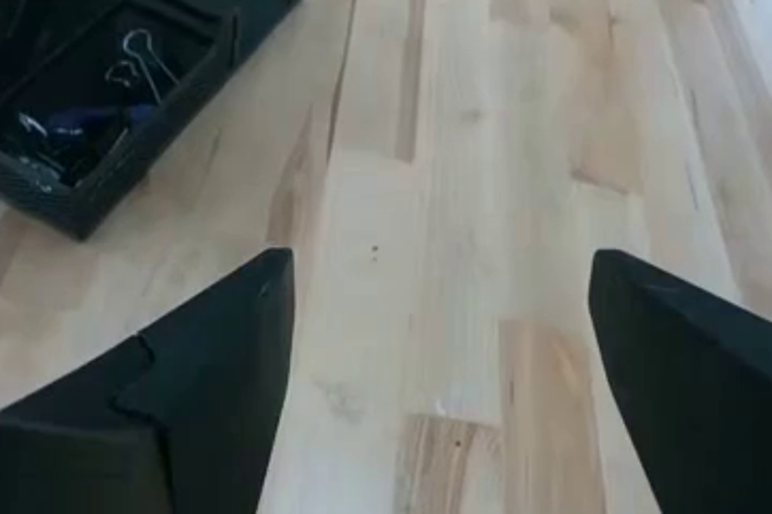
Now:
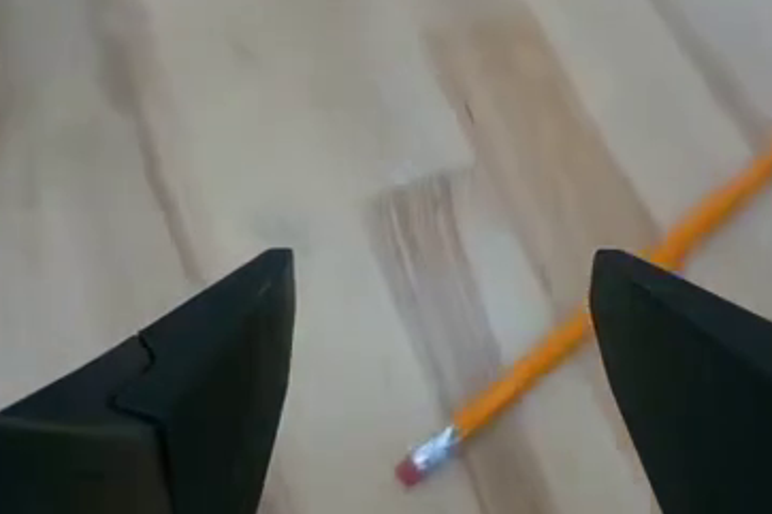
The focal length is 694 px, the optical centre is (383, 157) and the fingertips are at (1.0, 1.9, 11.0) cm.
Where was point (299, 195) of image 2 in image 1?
[365, 379]
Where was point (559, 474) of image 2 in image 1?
out of view
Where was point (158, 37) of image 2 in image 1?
[322, 212]
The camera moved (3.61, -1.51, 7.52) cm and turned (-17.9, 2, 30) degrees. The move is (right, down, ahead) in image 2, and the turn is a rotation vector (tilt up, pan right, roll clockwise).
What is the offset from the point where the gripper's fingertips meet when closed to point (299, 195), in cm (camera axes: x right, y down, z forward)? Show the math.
Same point in image 1: (365, 379)
Lens distortion: small
Without the rotation = (365, 379) rotated by (17.9, -2, -30) degrees = (397, 151)
Disparity in x = 397 − 299 = 98 px
Pixels from centre = 397 − 383 = 14 px
Depth = (focal length × move right − pixels from centre × move ahead) / disparity = (694 × 3.61 − 14 × 7.52) / 98 = (2505.34 − 105.28) / 98 = 2400.06 / 98 = 24.5 cm
Right of the camera = (x − centre x) × depth / focal length = (299 − 383) × 24.5 / 694 = -3.0 cm
Down from the camera = (y − centre y) × depth / focal length = (195 − 157) × 24.5 / 694 = 1.3 cm
From the fingertips = (right, down, depth) − fingertips = (-3.0, 1.3, 24.5) − (1.0, 1.9, 11.0) = (-4.0, -0.6, 13.5) cm
Between the fingers? no
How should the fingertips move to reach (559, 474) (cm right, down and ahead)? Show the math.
Same point in image 1: out of view, so can't triangulate
Estimated depth ≈ 20.3 cm
Right of the camera = (x − centre x) × depth / focal length = (559 − 383) × 20.3 / 694 = 5.1 cm
Down from the camera = (y − centre y) × depth / focal length = (474 − 157) × 20.3 / 694 = 9.3 cm
From the fingertips = (right, down, depth) − fingertips = (5.1, 9.3, 20.3) − (1.0, 1.9, 11.0) = (4.1, 7.4, 9.3) cm
Between the fingers? no
